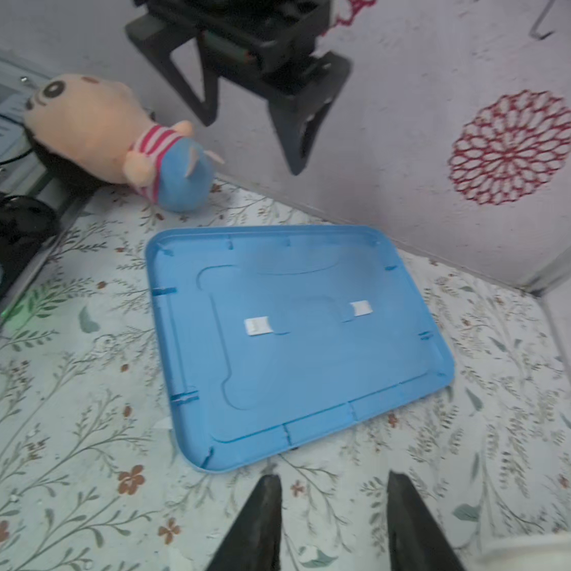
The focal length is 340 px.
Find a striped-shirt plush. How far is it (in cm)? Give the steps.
Pixel: (114, 138)
Opposite edges: (100, 180), (142, 107)
Size in pixels = sqrt((142 - 100)^2 + (180 - 107)^2) = 84 px
True size: about 8.3 cm
Depth = focal length * true size / size in pixels = 340 * 8.3 / 84 = 33.6 cm
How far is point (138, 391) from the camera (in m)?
0.295
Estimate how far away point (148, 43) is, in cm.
21.6
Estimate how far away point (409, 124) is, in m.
0.478
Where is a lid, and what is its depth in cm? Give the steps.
Pixel: (294, 340)
Opposite edges: (283, 226), (321, 437)
Size in pixels = sqrt((321 - 283)^2 + (437 - 226)^2) = 214 px
True size: about 25.1 cm
Depth = focal length * true size / size in pixels = 340 * 25.1 / 214 = 39.9 cm
